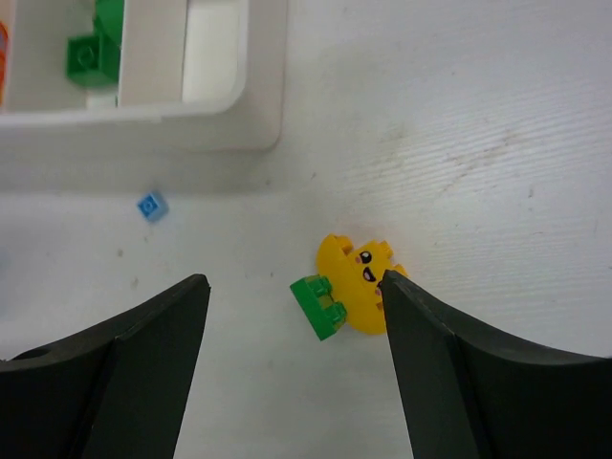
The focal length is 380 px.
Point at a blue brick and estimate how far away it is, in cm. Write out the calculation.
Location: (154, 207)
Edge pixels: (145, 195), (161, 218)
Apparent span = √((161 − 145)² + (218 − 195)²) = 28 px
Physical span ≈ 2.0 cm
Distance = focal length × physical span / apparent span = 380 × 2.0 / 28 = 27.1 cm
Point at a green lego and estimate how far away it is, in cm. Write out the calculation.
Location: (326, 315)
Edge pixels: (305, 277), (336, 331)
Apparent span = √((336 − 305)² + (331 − 277)²) = 62 px
Physical span ≈ 3.0 cm
Distance = focal length × physical span / apparent span = 380 × 3.0 / 62 = 18.4 cm
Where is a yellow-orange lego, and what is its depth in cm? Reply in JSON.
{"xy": [354, 272], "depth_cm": 21.3}
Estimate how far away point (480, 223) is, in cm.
22.9
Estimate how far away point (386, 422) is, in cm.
23.4
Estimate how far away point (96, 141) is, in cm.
24.1
